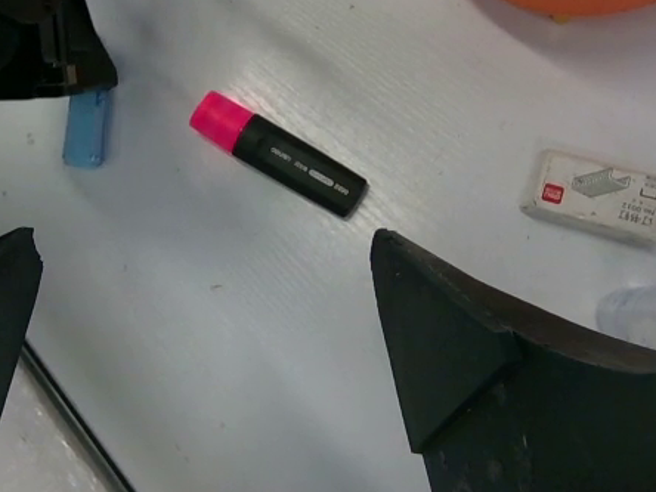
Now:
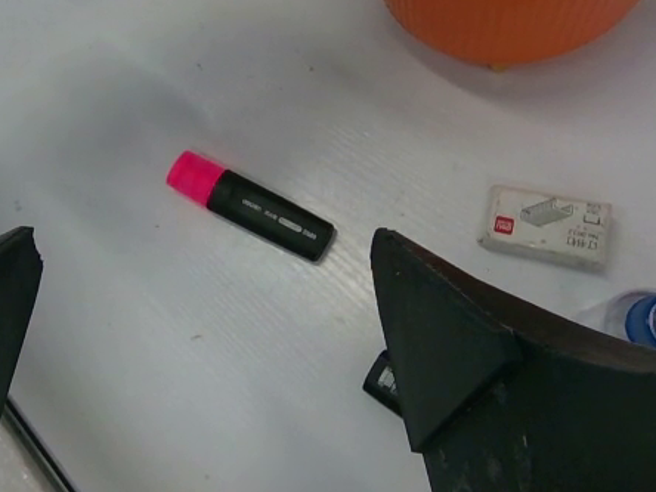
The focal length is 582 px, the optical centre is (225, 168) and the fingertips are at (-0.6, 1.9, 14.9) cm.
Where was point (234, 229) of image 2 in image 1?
[261, 178]
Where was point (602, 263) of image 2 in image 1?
[654, 240]
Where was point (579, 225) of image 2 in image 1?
[635, 199]
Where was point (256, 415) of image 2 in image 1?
[273, 369]
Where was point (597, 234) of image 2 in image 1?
[654, 209]
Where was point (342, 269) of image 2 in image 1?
[372, 227]
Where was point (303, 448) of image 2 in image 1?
[318, 404]
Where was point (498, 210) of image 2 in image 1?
[548, 177]
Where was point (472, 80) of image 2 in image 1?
[529, 31]
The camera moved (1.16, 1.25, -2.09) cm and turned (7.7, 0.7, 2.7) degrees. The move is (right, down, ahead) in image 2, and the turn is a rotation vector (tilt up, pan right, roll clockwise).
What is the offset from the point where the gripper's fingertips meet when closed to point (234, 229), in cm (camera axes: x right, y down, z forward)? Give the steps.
Match in image 1: (261, 178)
Lens distortion: small
Corrected for the turn = (261, 178) rotated by (-7.7, -0.7, -2.7) degrees = (257, 255)
Disparity in y = 255 - 229 = 26 px
Pixels from centre = 255 - 168 = 87 px
Depth = (focal length · move down - pixels from centre · move ahead) / disparity = (582 · 1.25 - 87 · (-2.09)) / 26 = (727.5 - (-181.83)) / 26 = 909.33 / 26 = 35.0 cm
Right of the camera = (x - centre x) · depth / focal length = (234 - 225) · 35.0 / 582 = 0.5 cm
Down from the camera = (y - centre y) · depth / focal length = (229 - 168) · 35.0 / 582 = 3.7 cm
Offset = (right, down, depth) - fingertips = (0.5, 3.7, 35.0) - (-0.6, 1.9, 14.9) = (1.1, 1.8, 20.1) cm
Between the fingers? no
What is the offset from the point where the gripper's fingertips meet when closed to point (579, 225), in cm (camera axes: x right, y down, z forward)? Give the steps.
Match in image 1: (635, 199)
Lens distortion: small
Corrected for the turn = (635, 199) rotated by (-7.7, -0.7, -2.7) degrees = (633, 258)
Disparity in x = 633 - 579 = 54 px
Pixels from centre = 633 - 225 = 408 px
Depth = (focal length · move right - pixels from centre · move ahead) / disparity = (582 · 1.16 - 408 · (-2.09)) / 54 = (675.12 - (-852.72)) / 54 = 1527.84 / 54 = 28.3 cm
Right of the camera ≈ 17.4 cm
Down from the camera ≈ 2.8 cm
Offset = (right, down, depth) - fingertips = (17.4, 2.8, 28.3) - (-0.6, 1.9, 14.9) = (18.0, 0.9, 13.4) cm
Between the fingers? no
